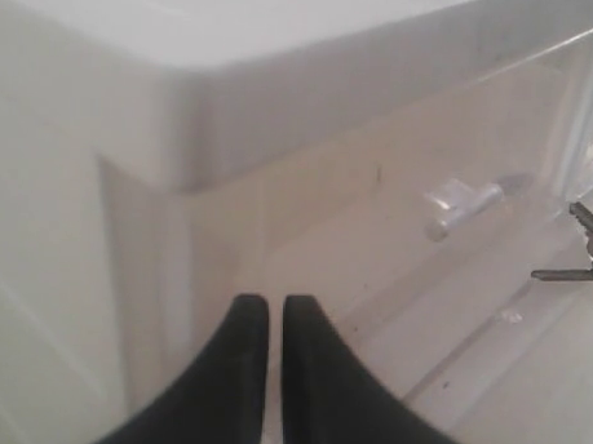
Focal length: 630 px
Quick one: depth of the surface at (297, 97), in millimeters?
101 millimeters.
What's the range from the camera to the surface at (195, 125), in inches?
4 inches.
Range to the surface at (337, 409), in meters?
0.08 meters.
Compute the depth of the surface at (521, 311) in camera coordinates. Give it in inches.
15 inches.
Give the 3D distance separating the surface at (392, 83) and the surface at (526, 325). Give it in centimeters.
30 centimeters.
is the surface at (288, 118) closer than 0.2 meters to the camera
Yep.
